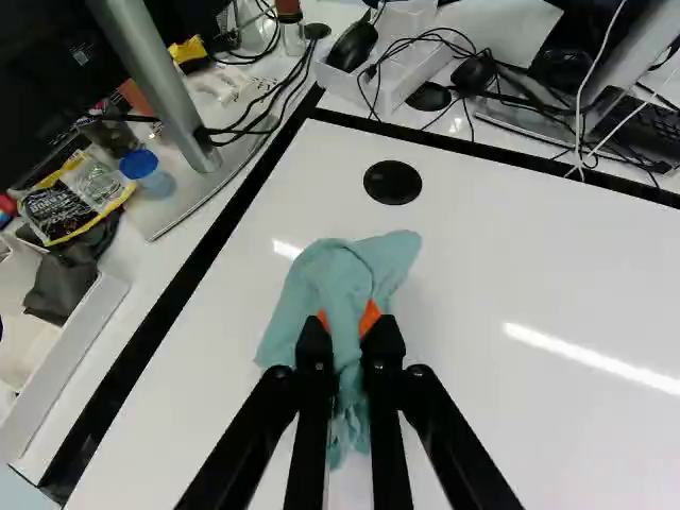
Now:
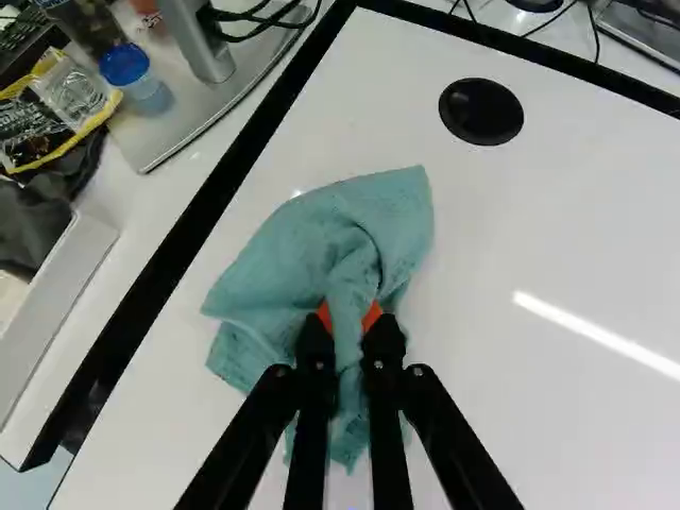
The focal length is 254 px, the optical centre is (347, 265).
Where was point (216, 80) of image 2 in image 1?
[207, 171]
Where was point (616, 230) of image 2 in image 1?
[490, 253]
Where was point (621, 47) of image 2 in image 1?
[492, 127]
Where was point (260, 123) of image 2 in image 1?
[240, 199]
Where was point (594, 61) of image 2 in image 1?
[470, 139]
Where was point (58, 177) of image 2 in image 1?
[85, 247]
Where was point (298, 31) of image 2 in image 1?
[266, 135]
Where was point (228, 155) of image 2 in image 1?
[216, 223]
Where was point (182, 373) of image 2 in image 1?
[178, 381]
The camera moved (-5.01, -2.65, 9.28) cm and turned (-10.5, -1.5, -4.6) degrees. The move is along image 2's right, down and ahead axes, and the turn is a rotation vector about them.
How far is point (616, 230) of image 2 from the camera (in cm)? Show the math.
In image 1: (490, 253)
Lens distortion: too large to triangulate
Depth by eye ≈ 22.9 cm
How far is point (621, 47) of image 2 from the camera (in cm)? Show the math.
In image 1: (492, 127)
Lens distortion: too large to triangulate
Depth by eye ≈ 28.4 cm
